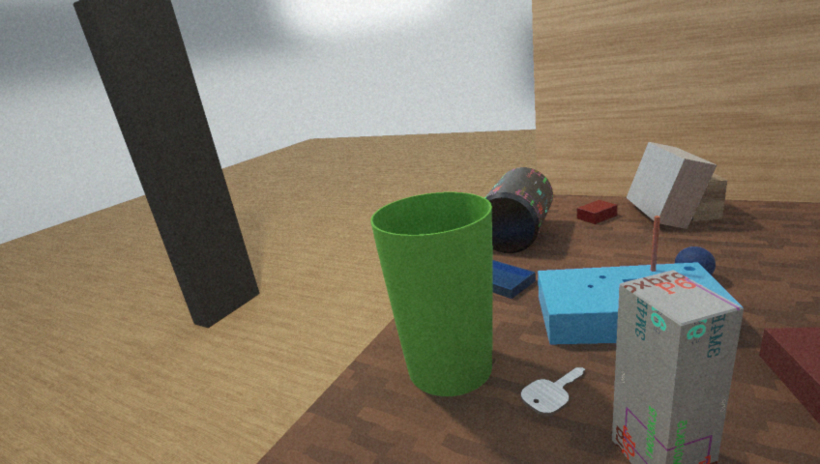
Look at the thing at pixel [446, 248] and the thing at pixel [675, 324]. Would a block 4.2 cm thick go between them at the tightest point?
yes
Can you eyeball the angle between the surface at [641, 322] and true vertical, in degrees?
approximately 0 degrees
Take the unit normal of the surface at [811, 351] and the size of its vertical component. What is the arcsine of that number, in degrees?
approximately 90 degrees
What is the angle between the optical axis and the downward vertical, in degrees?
approximately 68 degrees
